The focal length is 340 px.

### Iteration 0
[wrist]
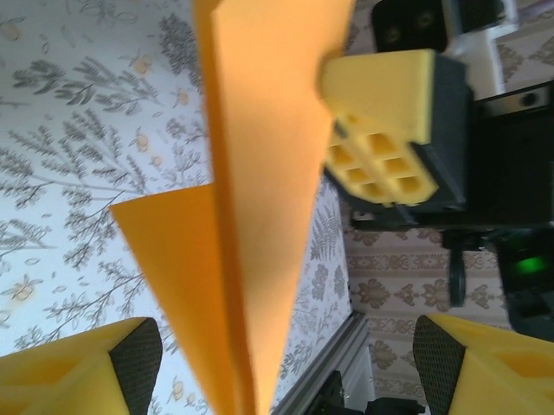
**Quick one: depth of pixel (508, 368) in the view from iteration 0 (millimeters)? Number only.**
64

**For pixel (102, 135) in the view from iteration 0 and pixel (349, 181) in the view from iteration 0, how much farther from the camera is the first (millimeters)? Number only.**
92


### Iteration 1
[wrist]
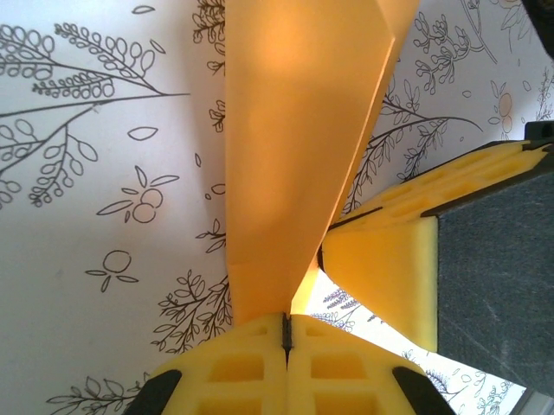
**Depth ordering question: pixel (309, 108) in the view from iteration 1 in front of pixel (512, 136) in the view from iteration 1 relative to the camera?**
yes

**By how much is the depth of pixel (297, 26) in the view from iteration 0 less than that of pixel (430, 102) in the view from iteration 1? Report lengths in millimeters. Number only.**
34


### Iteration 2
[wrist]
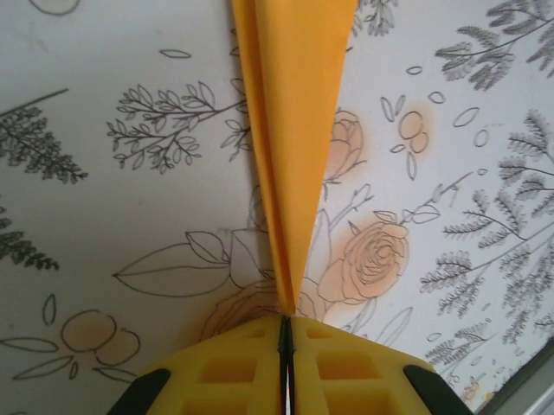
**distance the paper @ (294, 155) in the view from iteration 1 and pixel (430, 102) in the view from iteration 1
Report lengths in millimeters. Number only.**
85

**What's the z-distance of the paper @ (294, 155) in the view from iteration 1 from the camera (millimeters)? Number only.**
80

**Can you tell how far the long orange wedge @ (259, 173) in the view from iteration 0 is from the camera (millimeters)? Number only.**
92

